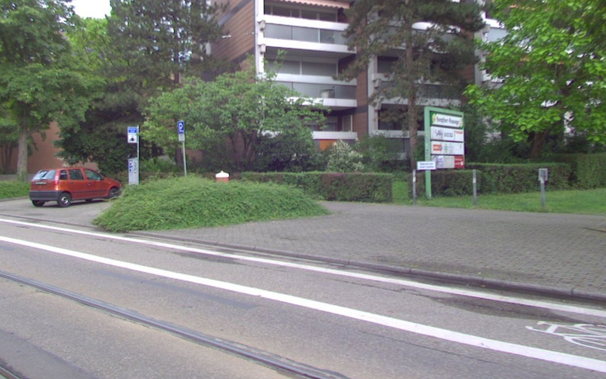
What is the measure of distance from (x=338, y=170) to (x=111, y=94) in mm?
15433

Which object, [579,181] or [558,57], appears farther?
[579,181]

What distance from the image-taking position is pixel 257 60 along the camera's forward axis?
2446 centimetres

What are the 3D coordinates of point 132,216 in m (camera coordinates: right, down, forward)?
(-4.11, 0.64, 11.94)

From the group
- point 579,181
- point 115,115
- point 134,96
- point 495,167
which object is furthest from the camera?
point 115,115

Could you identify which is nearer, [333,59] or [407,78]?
[407,78]

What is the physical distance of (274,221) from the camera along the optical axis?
41.9ft

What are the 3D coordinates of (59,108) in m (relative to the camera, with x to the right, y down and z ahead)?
(-12.17, -3.88, 24.13)

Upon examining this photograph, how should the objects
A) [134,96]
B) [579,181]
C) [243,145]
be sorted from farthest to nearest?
[243,145], [134,96], [579,181]

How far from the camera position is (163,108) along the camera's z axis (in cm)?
2099

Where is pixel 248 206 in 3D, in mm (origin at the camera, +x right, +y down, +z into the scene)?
(-1413, 430, 13104)

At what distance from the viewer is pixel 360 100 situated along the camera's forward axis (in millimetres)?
26276

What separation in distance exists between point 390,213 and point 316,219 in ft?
6.88

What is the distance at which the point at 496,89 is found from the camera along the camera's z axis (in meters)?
22.6

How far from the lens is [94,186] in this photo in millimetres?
19100

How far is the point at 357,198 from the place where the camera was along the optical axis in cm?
1698

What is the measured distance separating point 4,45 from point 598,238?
24.5 metres

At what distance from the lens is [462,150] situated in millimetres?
18223

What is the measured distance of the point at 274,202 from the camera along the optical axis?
13418 mm

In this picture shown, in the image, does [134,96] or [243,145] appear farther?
[243,145]

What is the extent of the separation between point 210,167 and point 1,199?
33.5 feet

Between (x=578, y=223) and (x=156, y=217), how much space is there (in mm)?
9166

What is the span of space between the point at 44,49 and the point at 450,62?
738 inches
